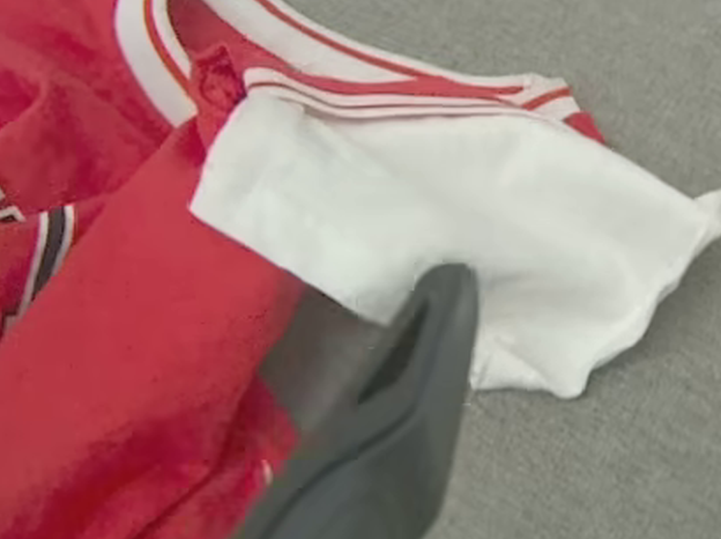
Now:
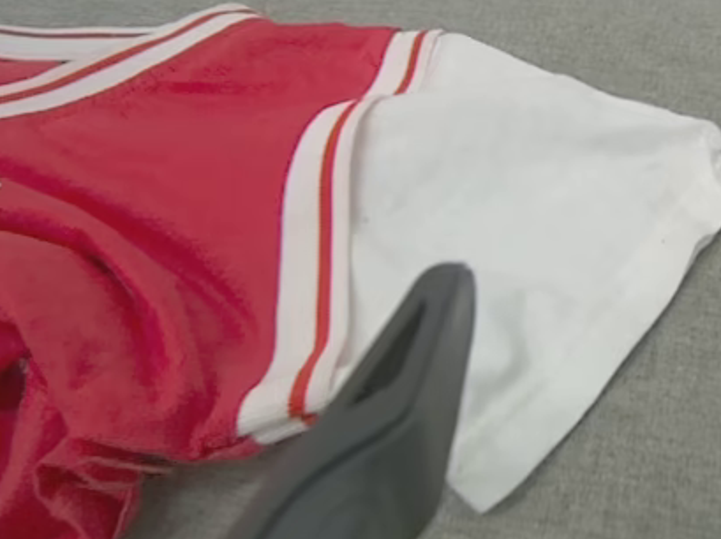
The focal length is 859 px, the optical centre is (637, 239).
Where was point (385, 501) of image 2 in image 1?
on the gripper
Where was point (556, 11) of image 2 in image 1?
out of view
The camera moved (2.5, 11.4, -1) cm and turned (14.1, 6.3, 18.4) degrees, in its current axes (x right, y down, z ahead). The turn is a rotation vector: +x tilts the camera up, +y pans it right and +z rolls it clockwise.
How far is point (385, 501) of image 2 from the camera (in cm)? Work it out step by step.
In image 1: it moves with the camera, so can't triangulate
Depth: about 7.8 cm
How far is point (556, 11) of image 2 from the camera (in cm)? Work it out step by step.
In image 1: out of view, so can't triangulate
Depth: about 33.5 cm
